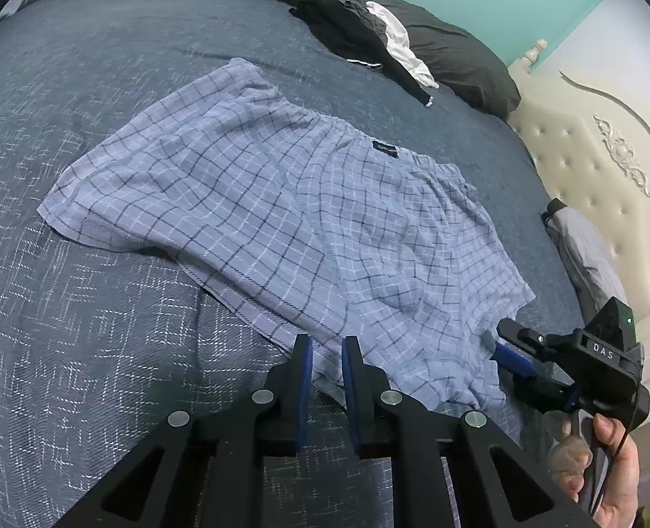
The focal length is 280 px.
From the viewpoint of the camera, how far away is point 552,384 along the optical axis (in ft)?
0.596

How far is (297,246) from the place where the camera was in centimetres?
17.0

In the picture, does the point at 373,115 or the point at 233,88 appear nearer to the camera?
the point at 233,88

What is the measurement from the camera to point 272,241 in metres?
0.164

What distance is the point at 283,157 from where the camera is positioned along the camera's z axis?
20.4cm

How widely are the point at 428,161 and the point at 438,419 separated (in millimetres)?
303

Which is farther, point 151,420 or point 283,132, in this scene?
point 283,132

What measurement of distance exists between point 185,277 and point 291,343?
6.7 centimetres

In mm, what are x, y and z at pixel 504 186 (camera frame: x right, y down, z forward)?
(402, -175, 513)

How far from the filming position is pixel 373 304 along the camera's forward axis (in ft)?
0.588

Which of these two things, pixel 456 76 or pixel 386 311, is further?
pixel 456 76

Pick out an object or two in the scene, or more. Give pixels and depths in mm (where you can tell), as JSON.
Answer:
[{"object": "dark blue bedspread", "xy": [77, 345]}, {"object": "pillow", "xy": [455, 57], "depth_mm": 697}, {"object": "checked boxer shorts", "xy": [280, 214], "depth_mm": 175}]

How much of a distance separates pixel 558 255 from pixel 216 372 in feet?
2.414

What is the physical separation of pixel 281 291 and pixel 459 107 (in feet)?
2.934

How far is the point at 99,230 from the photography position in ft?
0.371

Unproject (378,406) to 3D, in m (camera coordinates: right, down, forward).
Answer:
(0.016, 0.042, 0.074)

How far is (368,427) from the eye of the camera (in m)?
0.068

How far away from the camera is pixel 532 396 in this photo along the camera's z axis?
19.6 cm
